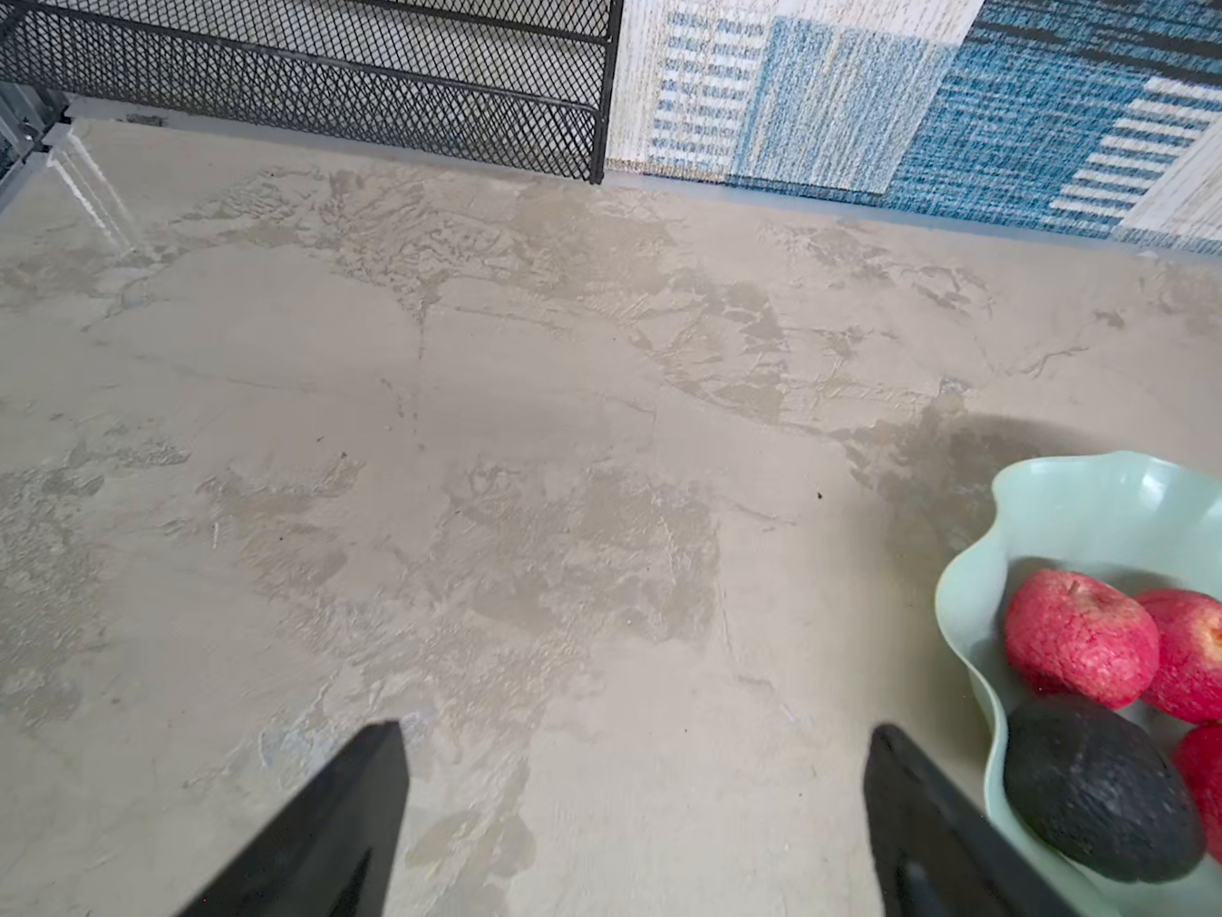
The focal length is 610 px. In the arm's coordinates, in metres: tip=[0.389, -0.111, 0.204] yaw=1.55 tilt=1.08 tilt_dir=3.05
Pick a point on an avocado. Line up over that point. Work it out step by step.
Avocado: at (1095, 787)
Spot straight below the gripper: (561, 832)
Gap right in the picture ≈ 0.188 m
Gap up in the picture ≈ 0.010 m
Picture right, in the arm's axes = (cos(yaw), sin(yaw)) = (cos(1.55), sin(1.55)) = (0.021, 1.000)
Picture up, in the arm's axes = (-sin(yaw), cos(yaw)) = (-1.000, 0.021)
Move = gap right × picture right + gap up × picture up = 0.188 × (0.021, 1.000) + 0.010 × (-1.000, 0.021) = (-0.006, 0.188) m
Goal = tip + move = (0.389, -0.111) + (-0.006, 0.188) = (0.383, 0.077) m
Distance to move = √((-0.006)² + 0.188²) = 0.188 m
Lined up before the move (within 0.02 m)? 0.188 ≥ 0.02, so no
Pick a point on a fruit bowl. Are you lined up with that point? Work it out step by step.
Fruit bowl: at (1126, 519)
Spot straight below the gripper: (561, 832)
Gap right in the picture ≈ 0.274 m
Gap up in the picture ≈ 0.122 m
Picture right, in the arm's axes = (cos(yaw), sin(yaw)) = (cos(1.55), sin(1.55)) = (0.021, 1.000)
Picture up, in the arm's axes = (-sin(yaw), cos(yaw)) = (-1.000, 0.021)
Move = gap right × picture right + gap up × picture up = 0.274 × (0.021, 1.000) + 0.122 × (-1.000, 0.021) = (-0.116, 0.277) m
Goal = tip + move = (0.389, -0.111) + (-0.116, 0.277) = (0.273, 0.166) m
Distance to move = √((-0.116)² + 0.277²) = 0.300 m
Lined up (within 0.02 m)? 0.300 ≥ 0.02, so no
